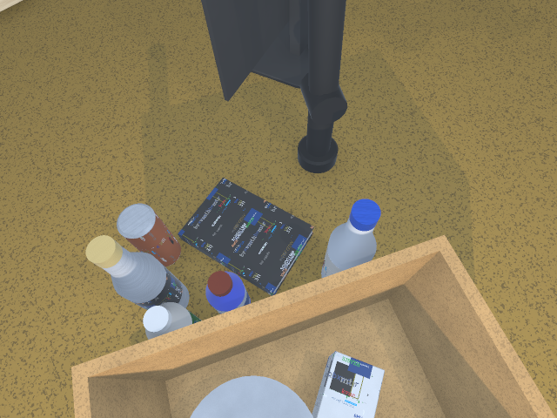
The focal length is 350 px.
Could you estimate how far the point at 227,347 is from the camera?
440 millimetres

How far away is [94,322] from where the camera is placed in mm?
555

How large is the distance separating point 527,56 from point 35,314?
1082 mm

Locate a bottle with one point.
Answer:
[352,239]

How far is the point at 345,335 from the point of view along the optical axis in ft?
1.738

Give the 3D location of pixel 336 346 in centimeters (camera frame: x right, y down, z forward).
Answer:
(8.5, 20.2, 52.4)

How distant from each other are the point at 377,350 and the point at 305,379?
0.112 metres

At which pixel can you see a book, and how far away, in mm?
(247, 235), 584 mm

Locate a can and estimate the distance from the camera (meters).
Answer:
(148, 233), 0.481 meters

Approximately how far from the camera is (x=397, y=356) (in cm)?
51.4

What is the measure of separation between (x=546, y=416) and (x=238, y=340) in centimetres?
29.5

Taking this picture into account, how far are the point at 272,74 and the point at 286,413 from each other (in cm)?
63.7

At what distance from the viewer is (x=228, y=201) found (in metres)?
0.614

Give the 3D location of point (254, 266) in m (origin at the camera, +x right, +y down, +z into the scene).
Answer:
(-0.038, 0.091, 0.559)

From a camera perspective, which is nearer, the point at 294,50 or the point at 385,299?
the point at 385,299

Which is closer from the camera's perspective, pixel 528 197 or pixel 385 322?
pixel 385 322

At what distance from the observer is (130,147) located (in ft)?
2.315

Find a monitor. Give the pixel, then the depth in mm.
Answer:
(251,37), 620 mm

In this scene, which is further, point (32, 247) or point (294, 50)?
point (294, 50)

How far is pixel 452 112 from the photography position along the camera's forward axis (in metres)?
0.716

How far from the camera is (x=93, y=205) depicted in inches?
25.54
